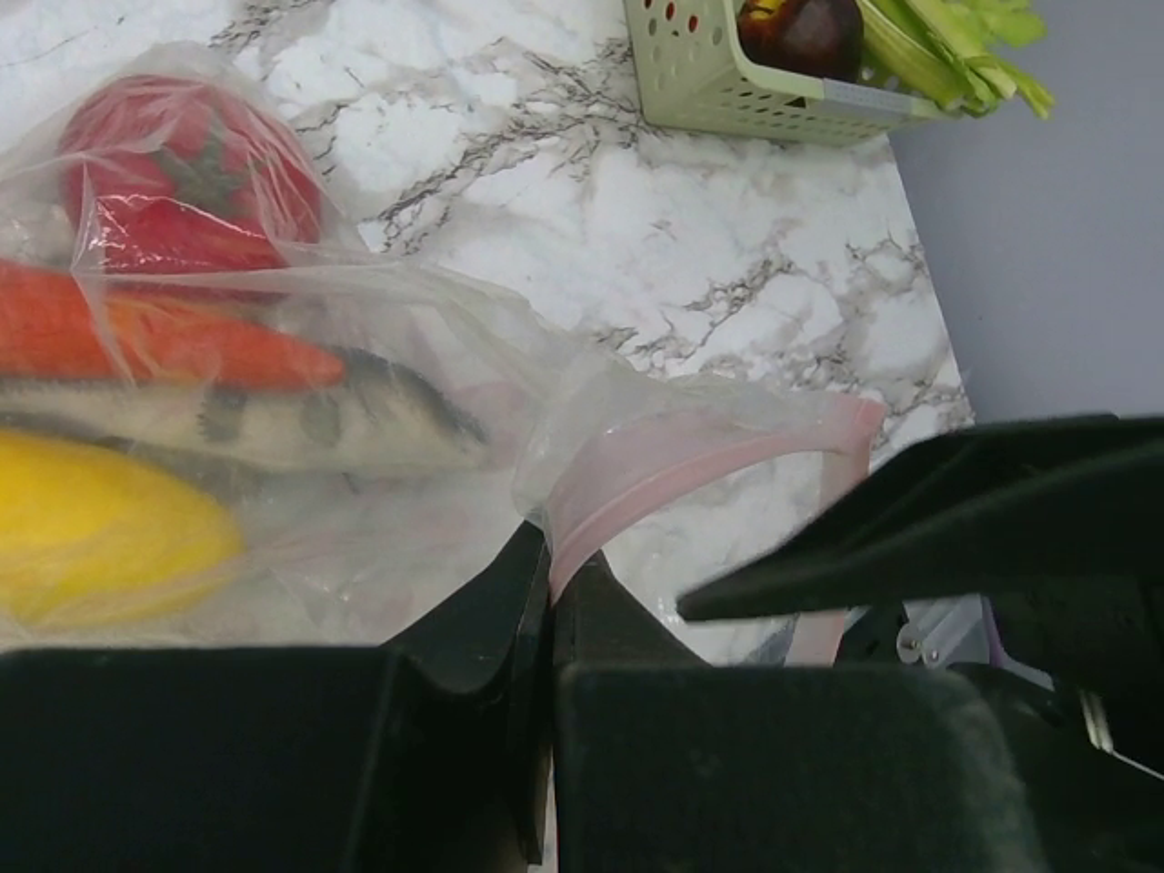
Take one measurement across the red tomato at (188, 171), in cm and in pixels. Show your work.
Real size ~ 6.5 cm
Edge pixels: (185, 80), (193, 271)
Apparent size = sqrt((193 - 185)**2 + (271 - 80)**2) = 191 px
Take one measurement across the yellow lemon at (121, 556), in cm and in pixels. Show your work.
Real size ~ 5.6 cm
Edge pixels: (121, 455), (121, 621)
Apparent size = 621 - 455 = 166 px
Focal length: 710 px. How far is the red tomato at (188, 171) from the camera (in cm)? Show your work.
Depth = focal length * real size / apparent size = 710 * 6.5 / 191 = 24.2 cm
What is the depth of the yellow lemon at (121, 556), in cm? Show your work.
Depth = focal length * real size / apparent size = 710 * 5.6 / 166 = 24.0 cm
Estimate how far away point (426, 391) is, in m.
0.29
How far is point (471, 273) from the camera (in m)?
0.35
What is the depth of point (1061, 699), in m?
0.17
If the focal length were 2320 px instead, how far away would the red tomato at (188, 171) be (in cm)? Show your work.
Depth = focal length * real size / apparent size = 2320 * 6.5 / 191 = 79.0 cm
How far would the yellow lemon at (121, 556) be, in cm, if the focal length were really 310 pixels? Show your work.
Depth = focal length * real size / apparent size = 310 * 5.6 / 166 = 10.5 cm
